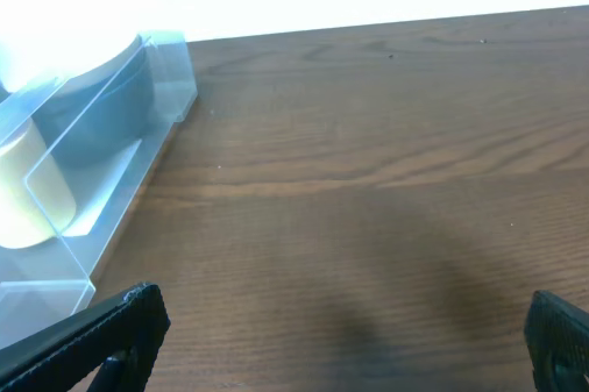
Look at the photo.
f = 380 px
[request] would 27cm of forward travel leave the gripper short of the white cup seen at [8, 219]
[reply] No
[request] In image terms, is the white cup seen at [8, 219] left of the end effector?
[reply] Yes
